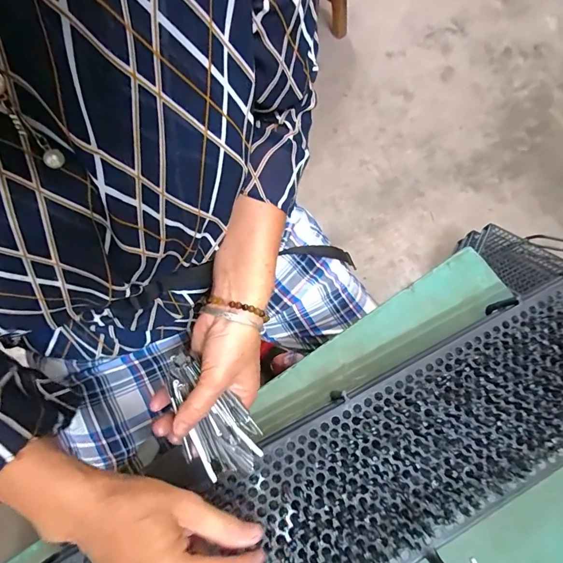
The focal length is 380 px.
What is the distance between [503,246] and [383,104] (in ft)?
2.199

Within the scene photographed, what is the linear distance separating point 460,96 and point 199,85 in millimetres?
1499

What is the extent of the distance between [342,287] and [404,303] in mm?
100

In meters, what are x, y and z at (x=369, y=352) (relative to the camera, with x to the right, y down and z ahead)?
(0.102, 0.083, 0.439)

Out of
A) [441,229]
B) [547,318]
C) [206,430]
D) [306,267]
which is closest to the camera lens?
[206,430]

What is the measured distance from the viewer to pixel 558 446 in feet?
1.149

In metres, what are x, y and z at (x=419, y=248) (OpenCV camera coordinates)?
(0.423, -0.100, 1.157)

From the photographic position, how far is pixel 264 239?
33.6 cm

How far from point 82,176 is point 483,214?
1.220 metres

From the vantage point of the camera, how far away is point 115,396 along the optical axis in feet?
1.454

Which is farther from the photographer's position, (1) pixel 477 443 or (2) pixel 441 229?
(2) pixel 441 229

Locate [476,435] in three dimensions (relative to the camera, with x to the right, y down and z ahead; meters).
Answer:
(0.181, 0.143, 0.351)

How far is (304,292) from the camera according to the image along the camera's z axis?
50.5 centimetres

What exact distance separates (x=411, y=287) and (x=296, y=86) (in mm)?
269

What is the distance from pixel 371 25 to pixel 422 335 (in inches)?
60.14

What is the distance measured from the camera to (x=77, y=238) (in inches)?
9.60

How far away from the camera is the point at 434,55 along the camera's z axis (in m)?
1.480

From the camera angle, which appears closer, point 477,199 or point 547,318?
point 547,318

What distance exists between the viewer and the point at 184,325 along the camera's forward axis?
41.9cm

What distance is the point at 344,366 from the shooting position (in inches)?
17.05

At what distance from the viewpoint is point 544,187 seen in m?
1.264

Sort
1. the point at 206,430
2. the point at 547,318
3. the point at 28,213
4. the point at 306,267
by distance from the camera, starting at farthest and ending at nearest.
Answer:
the point at 306,267, the point at 547,318, the point at 206,430, the point at 28,213
